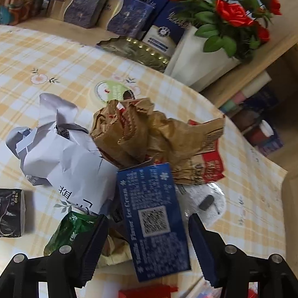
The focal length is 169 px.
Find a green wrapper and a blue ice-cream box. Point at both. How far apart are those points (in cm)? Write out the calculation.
Green wrapper: at (66, 232), depth ~ 12.6 cm
Blue ice-cream box: at (154, 221), depth ~ 11.2 cm
Offset across the image ~ 7.5 cm
Depth offset = 12.6 - 11.2 = 1.4 cm
Total distance = sqrt(offset across the image**2 + depth offset**2) = sqrt(7.5**2 + 1.4**2) = 7.6 cm
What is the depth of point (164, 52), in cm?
52.9
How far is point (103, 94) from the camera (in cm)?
23.6
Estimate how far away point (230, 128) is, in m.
0.444
